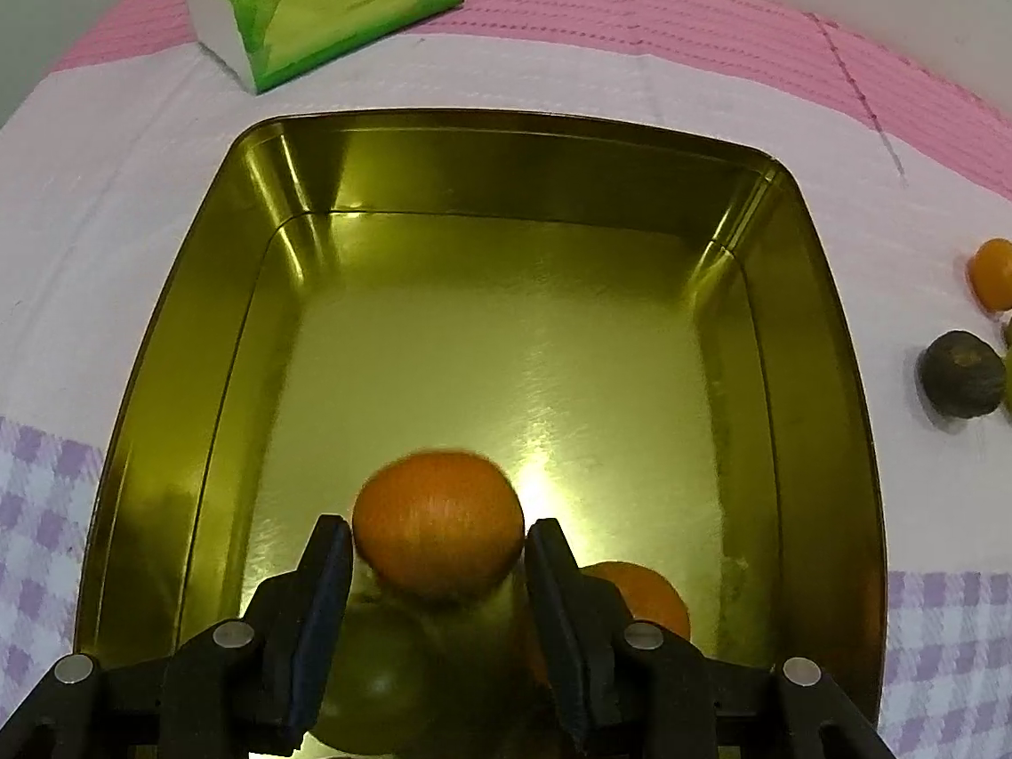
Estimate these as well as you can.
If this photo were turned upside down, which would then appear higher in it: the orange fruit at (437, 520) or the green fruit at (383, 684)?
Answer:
The green fruit
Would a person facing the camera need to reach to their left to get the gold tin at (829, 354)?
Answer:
Yes
